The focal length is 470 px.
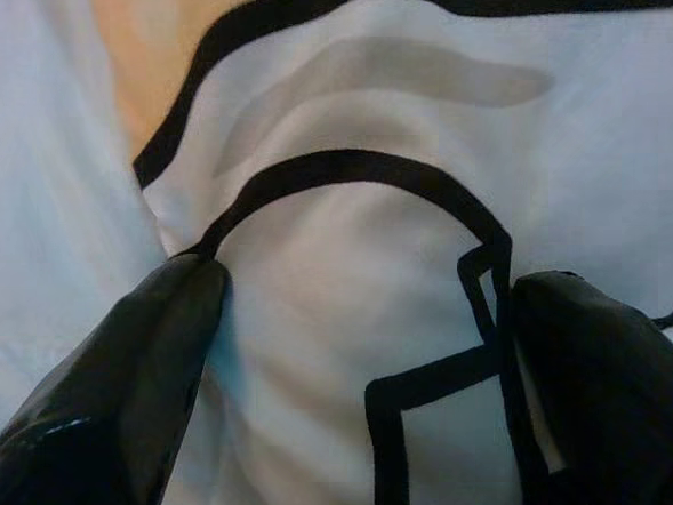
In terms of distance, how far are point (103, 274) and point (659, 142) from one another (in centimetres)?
12.2

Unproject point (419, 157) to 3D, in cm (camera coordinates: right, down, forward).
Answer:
(1.5, -1.7, 8.2)

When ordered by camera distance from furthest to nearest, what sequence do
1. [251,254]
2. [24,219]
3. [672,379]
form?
1. [24,219]
2. [251,254]
3. [672,379]

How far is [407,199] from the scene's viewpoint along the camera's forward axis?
83 mm

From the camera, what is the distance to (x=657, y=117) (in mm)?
81

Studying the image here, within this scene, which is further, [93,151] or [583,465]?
[93,151]

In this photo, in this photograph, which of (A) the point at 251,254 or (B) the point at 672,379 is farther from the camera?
(A) the point at 251,254

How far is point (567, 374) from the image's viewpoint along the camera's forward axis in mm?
78

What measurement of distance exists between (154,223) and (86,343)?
0.136 ft

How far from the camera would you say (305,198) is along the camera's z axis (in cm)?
8.7

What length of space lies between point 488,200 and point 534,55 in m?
0.03

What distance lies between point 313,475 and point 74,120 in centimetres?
9.6

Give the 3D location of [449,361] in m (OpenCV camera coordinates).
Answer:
(0.021, 0.020, 0.087)

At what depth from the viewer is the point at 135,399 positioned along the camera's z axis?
62 millimetres

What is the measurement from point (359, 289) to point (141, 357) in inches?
1.50

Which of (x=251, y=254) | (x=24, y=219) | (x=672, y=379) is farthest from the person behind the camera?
(x=24, y=219)

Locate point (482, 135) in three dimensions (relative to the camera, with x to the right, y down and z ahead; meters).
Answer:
(0.026, -0.021, 0.082)

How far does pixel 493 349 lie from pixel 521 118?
4.3cm

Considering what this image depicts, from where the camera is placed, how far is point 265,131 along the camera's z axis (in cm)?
8.7

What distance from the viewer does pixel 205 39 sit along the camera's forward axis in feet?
0.27

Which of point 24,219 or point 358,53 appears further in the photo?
point 24,219

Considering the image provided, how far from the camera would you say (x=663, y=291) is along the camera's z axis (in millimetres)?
92

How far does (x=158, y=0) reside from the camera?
0.09 metres
